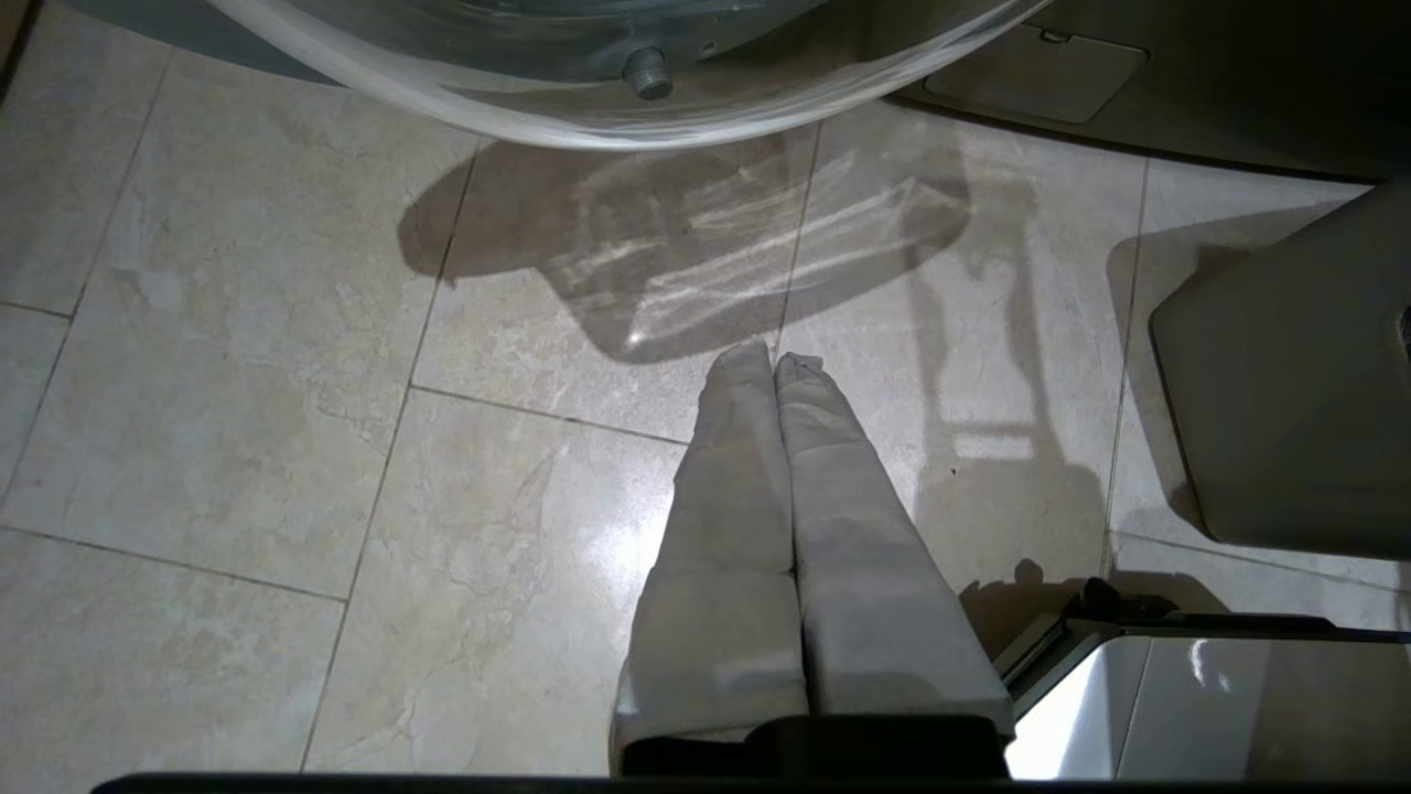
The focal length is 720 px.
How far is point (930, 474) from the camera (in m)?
0.66
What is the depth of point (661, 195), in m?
0.71
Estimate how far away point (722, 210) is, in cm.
70.7
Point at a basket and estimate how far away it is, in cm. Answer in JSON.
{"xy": [1280, 386], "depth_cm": 53.0}
